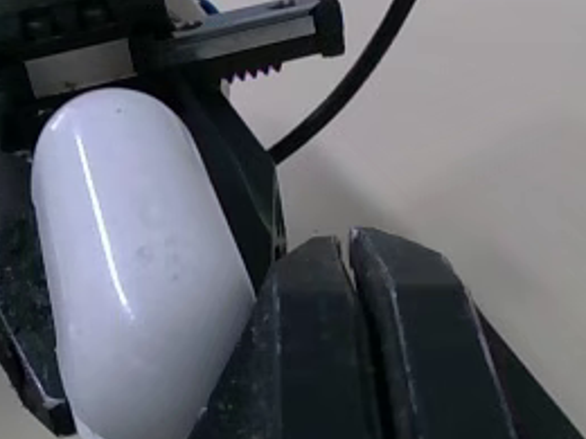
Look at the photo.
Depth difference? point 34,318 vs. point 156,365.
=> Approx. 2.5 cm
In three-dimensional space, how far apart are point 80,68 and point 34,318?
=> Approx. 7.2 cm
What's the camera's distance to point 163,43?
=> Approx. 16.6 cm
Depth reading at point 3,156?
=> Approx. 15.0 cm
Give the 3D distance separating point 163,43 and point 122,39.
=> Approx. 0.8 cm
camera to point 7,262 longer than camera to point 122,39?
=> No
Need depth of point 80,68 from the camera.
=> Approx. 16.2 cm
